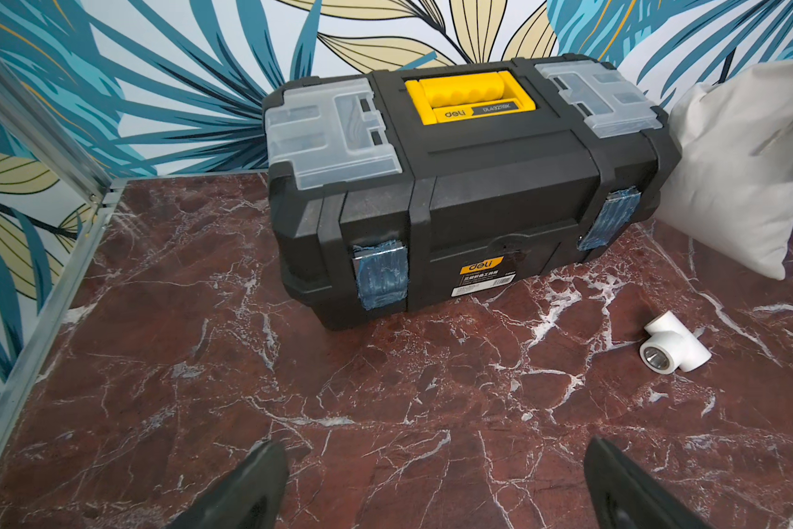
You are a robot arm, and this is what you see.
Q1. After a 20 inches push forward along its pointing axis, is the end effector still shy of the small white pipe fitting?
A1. no

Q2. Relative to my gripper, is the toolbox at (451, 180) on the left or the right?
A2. right

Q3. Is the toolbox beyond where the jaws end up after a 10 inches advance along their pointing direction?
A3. no

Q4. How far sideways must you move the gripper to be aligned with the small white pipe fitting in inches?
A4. right 11 inches

